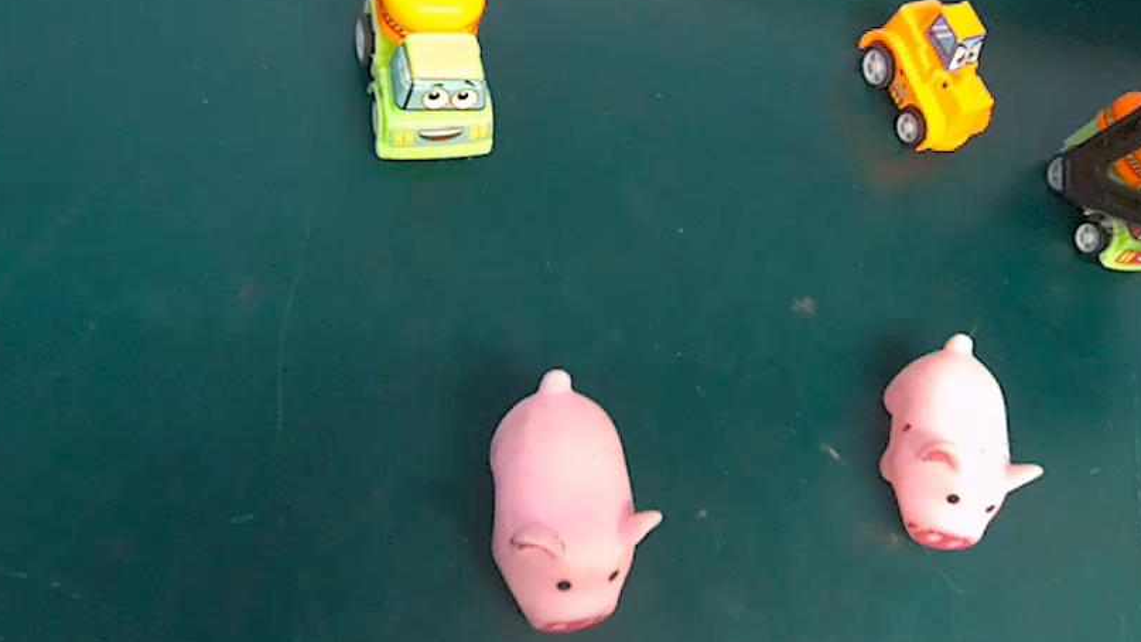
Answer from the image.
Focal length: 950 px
What width must the gripper clear to close on the small pink plastic pig at [570, 529]? -> around 0.031 meters
Based on this photo, what's the distance between the small orange plastic toy car at [919, 58] and the small pink plastic pig at [570, 529]? -> around 0.182 meters
